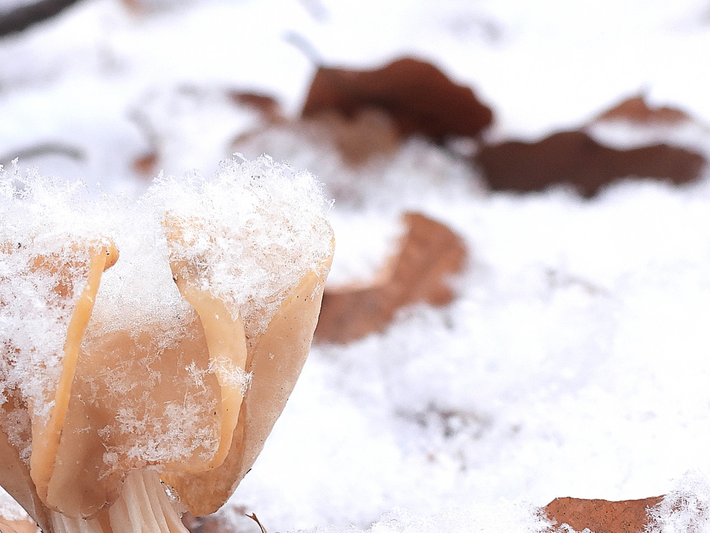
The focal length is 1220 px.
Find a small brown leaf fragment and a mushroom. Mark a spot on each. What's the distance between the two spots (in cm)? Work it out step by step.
Small brown leaf fragment: at (582, 164), depth: about 27.3 cm
Mushroom: at (121, 364), depth: about 14.2 cm
Gap in the image plane: about 10.3 cm
Depth gap = 27.3 - 14.2 = 13.1 cm
Straight-line distance = sqrt(gap in the image plane^2 + depth gap^2) = sqrt(10.3^2 + 13.1^2) = 16.7 cm
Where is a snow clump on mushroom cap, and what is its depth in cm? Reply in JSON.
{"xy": [45, 240], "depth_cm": 13.9}
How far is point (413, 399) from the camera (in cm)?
22.0
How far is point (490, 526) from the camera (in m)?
0.161
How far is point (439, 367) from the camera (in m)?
0.224
